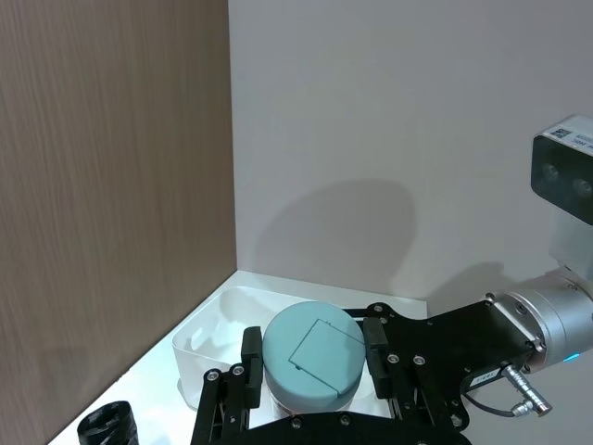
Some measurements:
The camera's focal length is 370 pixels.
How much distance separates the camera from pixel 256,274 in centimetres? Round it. Looks like 97 cm.
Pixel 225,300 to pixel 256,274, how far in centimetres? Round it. 30 cm
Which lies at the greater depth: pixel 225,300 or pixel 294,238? Pixel 294,238, by depth.
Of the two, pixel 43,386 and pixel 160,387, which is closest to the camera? That's pixel 43,386.
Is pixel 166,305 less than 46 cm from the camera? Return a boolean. False
